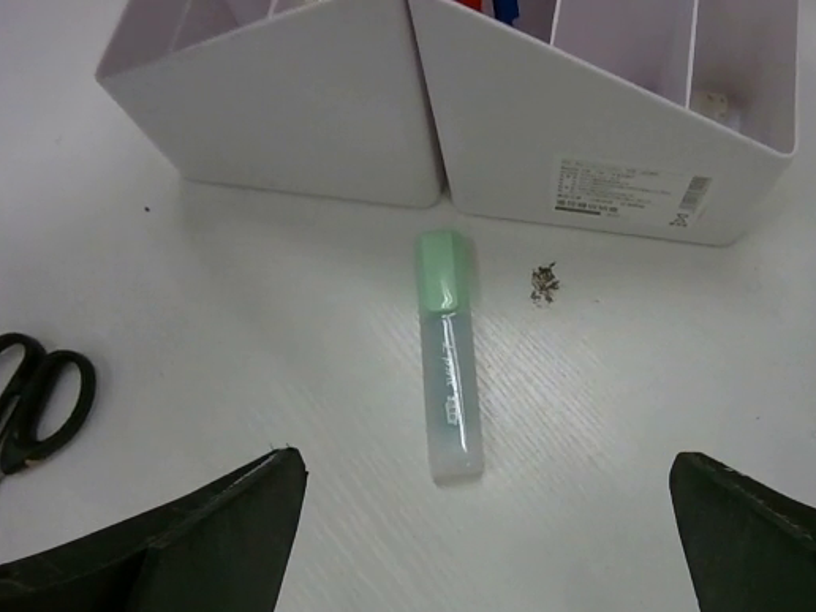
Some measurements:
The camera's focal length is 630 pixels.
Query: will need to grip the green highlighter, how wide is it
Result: 0.9 inches
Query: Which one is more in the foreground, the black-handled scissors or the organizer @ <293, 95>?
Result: The organizer
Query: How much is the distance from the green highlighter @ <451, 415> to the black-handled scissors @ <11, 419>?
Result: 8.0 inches
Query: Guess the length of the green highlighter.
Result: 4.5 inches
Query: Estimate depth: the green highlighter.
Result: 11.1 inches
